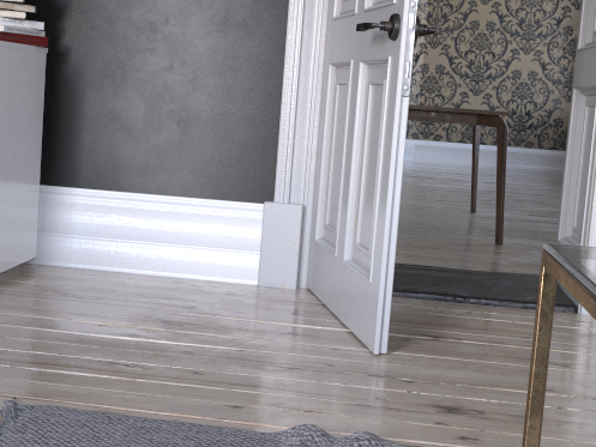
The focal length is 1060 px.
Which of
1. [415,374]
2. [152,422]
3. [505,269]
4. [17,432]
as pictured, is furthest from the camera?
[505,269]

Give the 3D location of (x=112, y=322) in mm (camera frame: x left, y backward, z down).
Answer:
(596, -3384, 319)

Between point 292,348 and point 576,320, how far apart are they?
1337 mm

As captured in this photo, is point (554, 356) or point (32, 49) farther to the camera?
point (32, 49)

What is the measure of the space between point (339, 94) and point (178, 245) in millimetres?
910

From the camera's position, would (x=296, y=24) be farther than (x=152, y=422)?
Yes

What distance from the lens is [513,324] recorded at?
154 inches

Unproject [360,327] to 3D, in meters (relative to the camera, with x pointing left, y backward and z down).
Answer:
(-0.20, -3.41, 0.33)

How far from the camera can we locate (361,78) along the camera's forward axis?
3592 millimetres

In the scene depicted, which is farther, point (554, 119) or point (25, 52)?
point (554, 119)

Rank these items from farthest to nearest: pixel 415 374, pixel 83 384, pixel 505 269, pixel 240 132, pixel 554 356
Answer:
pixel 505 269 > pixel 240 132 > pixel 554 356 > pixel 415 374 > pixel 83 384

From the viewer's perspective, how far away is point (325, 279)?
3946mm

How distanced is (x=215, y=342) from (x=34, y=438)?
1064mm

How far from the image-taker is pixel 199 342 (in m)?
3.23

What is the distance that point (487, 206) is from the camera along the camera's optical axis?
8486mm

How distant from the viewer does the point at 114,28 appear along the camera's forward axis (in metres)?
4.23

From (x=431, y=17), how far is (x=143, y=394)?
10.9 metres

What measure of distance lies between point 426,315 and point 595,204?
82 centimetres

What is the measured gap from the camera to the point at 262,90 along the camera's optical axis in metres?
4.21

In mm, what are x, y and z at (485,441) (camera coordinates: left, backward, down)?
(-432, -2503, 506)

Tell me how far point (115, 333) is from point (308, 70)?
1.46m

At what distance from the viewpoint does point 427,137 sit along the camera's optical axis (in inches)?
518

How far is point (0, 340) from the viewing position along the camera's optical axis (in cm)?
304
